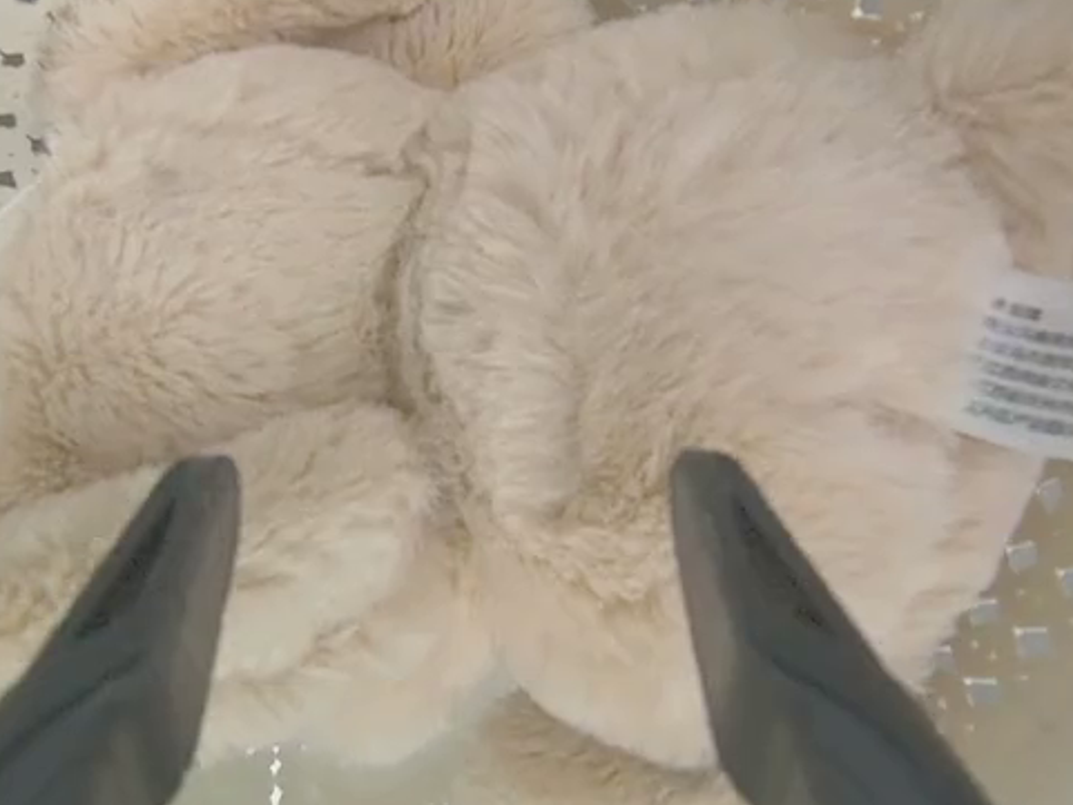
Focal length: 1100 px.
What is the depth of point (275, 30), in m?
0.23
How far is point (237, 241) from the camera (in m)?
0.19
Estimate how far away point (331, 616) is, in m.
0.16
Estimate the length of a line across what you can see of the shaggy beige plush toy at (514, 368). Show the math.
Real size ~ 17.8 cm
Opposite edges: (5, 248), (1029, 491)
Size in pixels = sqrt((1029 - 5)**2 + (491 - 248)**2) = 1052 px
